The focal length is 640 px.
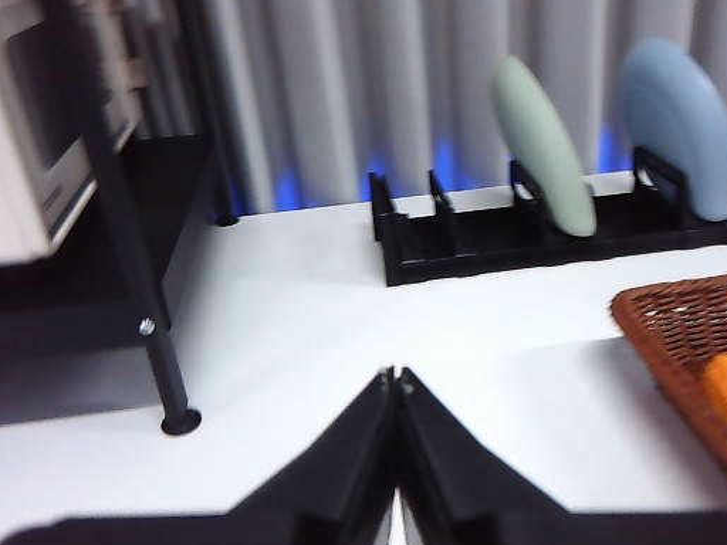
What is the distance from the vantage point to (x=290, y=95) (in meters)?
0.78

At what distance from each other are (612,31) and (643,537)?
2.796ft

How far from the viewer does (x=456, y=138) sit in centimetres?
83.8

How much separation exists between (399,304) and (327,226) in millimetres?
206

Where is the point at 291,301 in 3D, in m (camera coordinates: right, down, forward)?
(-0.069, 0.028, 0.623)

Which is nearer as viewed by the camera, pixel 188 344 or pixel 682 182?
pixel 188 344

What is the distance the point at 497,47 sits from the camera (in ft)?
2.49

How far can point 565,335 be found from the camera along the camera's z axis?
53.3 cm

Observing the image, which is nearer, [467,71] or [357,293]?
[357,293]

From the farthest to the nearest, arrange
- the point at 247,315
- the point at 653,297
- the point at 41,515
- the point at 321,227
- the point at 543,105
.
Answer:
the point at 321,227
the point at 247,315
the point at 543,105
the point at 653,297
the point at 41,515

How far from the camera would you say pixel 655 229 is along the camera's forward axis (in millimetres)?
648

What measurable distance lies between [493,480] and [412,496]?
0.73 inches

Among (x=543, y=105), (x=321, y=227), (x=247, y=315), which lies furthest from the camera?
(x=321, y=227)

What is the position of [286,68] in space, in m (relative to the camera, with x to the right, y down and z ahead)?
(-0.091, -0.240, 0.761)

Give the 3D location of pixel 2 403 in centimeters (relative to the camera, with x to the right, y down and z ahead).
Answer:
(-28.2, 10.3, 52.4)

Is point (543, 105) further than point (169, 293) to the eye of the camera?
Yes

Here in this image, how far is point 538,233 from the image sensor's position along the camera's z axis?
2.142 ft

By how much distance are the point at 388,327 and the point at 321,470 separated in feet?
1.58

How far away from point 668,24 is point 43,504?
2.672ft

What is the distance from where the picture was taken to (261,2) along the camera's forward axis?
28.87 inches

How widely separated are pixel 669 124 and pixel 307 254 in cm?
39.0

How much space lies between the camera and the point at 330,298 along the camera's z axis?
2.041 feet

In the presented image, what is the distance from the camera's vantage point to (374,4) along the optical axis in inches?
29.33
